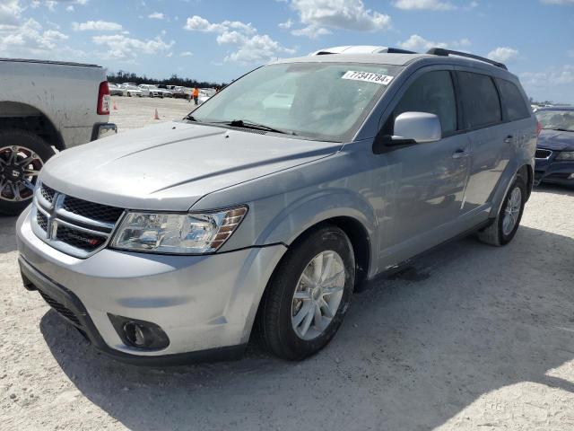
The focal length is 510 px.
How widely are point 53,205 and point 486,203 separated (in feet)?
12.1

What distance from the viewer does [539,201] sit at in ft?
26.4

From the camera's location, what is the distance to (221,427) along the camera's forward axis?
7.98 feet

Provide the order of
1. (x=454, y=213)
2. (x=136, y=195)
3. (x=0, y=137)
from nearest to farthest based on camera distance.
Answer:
(x=136, y=195) < (x=454, y=213) < (x=0, y=137)

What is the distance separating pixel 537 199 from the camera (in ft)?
26.9

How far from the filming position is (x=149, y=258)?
7.66 feet

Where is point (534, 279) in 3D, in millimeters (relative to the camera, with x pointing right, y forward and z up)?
(2241, 4594, -579)

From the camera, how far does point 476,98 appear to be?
4.45 meters

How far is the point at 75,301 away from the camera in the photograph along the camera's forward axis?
2441 mm

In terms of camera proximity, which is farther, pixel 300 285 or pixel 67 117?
pixel 67 117

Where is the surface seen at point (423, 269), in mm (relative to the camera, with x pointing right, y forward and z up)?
(1249, 4645, -496)

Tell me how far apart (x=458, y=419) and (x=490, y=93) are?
320cm

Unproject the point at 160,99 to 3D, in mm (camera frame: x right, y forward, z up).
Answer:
(-15196, 61312, 14007)

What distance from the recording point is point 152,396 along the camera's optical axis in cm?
264

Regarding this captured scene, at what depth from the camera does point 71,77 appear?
18.1 ft

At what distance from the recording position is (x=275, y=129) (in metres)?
3.32

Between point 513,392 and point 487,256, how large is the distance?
2.47m

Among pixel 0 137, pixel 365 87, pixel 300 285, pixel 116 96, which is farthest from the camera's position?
pixel 116 96

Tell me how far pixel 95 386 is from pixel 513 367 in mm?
2426

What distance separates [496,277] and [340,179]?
7.86ft

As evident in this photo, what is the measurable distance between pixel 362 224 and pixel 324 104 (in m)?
0.88

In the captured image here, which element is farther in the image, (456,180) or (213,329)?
(456,180)

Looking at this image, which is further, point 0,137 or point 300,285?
point 0,137
